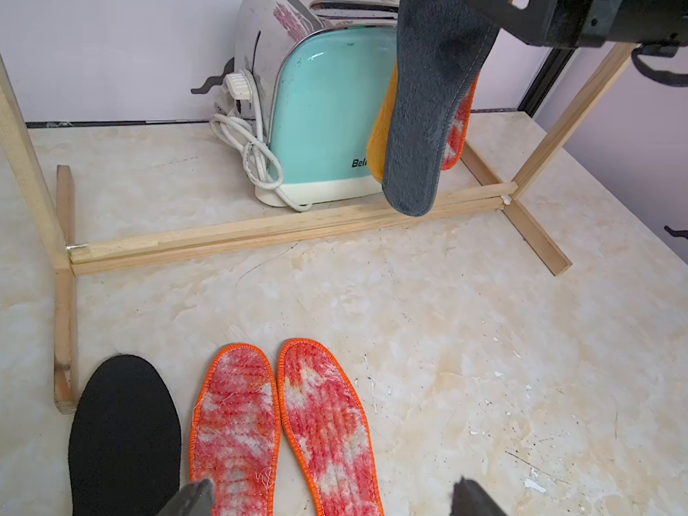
Relative to the gripper, is the dark grey insole at <425, 118> on the right or the left in this photo? Answer: right
Relative to the gripper, is the black insole at <125, 453> on the right or the left in this photo? Answer: left
To get to the mint toaster at <324, 102> in this view, which way must the black insole at <125, 453> slide, left or right? Answer: right
